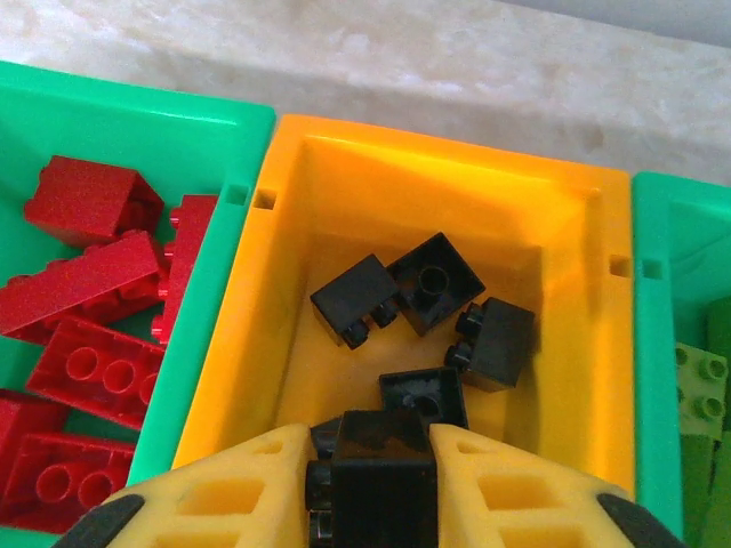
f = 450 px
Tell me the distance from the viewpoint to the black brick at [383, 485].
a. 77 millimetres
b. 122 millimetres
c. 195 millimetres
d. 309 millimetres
a.
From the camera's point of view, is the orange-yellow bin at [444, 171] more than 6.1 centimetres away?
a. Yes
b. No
a.
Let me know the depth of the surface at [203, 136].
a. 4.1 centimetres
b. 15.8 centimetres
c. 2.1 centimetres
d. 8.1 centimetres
b.
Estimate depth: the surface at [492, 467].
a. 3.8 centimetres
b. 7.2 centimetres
b.
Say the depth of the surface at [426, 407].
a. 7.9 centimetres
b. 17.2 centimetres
b.
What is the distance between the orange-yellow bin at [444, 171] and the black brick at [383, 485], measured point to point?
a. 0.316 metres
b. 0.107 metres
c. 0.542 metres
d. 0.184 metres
b.
